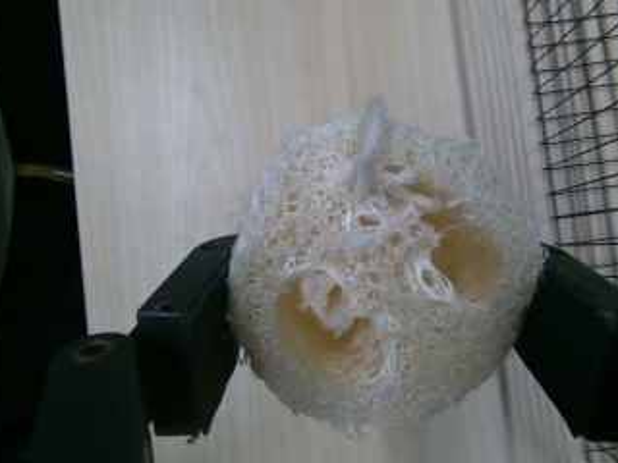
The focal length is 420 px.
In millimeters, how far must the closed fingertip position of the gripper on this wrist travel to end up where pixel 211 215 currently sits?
129

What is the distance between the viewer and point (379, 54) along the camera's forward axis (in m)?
0.22

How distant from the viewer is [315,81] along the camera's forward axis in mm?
221

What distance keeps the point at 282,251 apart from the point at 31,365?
325 millimetres

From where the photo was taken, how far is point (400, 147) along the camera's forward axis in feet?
0.20

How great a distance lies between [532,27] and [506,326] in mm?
210

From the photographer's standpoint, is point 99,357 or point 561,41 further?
point 561,41

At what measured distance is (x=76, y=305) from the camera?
321 mm

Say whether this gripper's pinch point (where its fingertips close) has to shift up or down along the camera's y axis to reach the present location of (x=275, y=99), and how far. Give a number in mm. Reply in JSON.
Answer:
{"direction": "up", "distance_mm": 76}

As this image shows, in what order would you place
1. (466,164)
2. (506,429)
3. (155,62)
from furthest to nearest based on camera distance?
(155,62), (506,429), (466,164)

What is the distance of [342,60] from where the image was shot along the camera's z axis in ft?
0.72

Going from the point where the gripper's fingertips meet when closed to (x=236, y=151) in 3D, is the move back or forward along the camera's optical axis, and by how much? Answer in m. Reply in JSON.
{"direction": "forward", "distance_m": 0.111}

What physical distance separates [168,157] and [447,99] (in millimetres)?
149

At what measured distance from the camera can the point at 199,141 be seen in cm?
22.4

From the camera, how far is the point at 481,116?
215 mm

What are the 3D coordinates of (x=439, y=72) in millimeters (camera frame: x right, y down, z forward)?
(69, -84, 217)

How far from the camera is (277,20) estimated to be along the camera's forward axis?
224 mm

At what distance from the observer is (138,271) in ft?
0.73

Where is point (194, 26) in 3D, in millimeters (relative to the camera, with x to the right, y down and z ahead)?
(-61, -110, 227)

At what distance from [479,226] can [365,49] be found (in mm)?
184

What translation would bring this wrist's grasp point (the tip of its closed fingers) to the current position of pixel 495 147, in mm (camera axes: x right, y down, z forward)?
(82, -50, 102)

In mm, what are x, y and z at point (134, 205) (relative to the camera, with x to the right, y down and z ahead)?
(-91, -14, 225)

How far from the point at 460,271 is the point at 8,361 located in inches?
13.70

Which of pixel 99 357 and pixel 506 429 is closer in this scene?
pixel 99 357

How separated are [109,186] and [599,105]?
261 mm

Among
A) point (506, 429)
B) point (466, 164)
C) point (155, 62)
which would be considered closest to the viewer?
point (466, 164)
